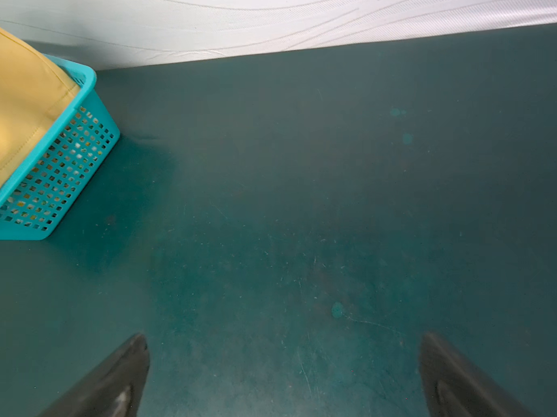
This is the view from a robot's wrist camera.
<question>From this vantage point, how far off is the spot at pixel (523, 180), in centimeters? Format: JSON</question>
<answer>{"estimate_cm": 30.8}</answer>
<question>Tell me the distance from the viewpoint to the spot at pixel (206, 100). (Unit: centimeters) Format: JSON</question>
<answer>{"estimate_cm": 46.1}</answer>
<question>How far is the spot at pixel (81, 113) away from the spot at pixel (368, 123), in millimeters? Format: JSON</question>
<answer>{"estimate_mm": 403}</answer>
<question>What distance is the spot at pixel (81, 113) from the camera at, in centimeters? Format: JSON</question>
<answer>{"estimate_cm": 37.8}</answer>
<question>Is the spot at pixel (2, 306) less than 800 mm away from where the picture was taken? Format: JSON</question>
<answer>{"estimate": true}</answer>
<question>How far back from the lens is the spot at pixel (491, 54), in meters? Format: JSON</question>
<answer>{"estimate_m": 0.378}</answer>
